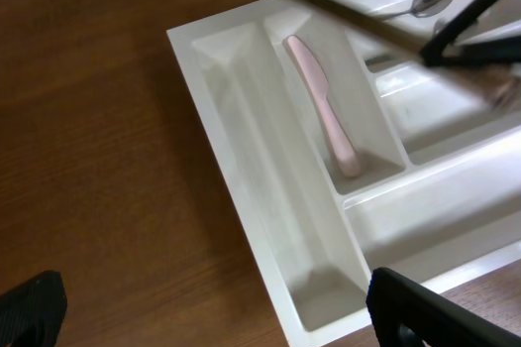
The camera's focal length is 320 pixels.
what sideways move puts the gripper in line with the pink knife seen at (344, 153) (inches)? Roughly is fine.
Right 5 inches
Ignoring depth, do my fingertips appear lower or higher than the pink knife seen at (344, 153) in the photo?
Lower
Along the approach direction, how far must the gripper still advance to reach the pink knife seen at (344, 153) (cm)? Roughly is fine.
26 centimeters
